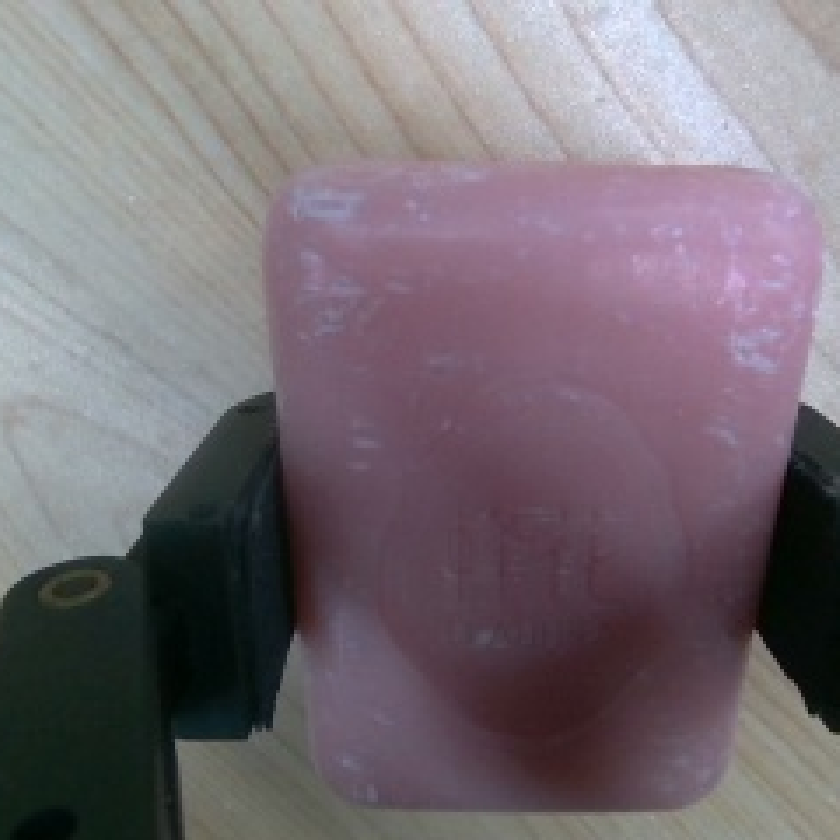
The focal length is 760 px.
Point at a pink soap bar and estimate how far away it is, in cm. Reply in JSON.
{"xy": [540, 320], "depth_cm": 5.9}
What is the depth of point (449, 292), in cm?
5.9
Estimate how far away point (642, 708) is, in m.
0.075
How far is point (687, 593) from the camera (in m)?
0.069
